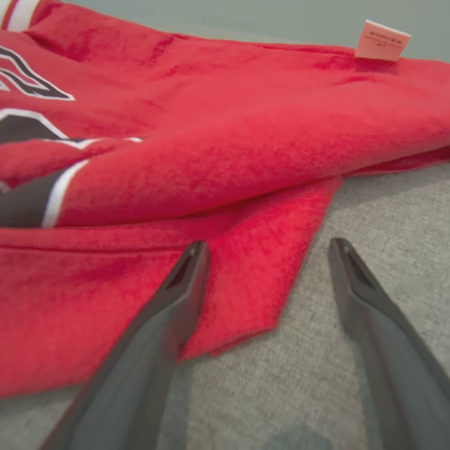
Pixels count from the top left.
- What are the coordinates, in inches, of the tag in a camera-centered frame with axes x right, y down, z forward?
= (2.7, -4.1, 6.7)
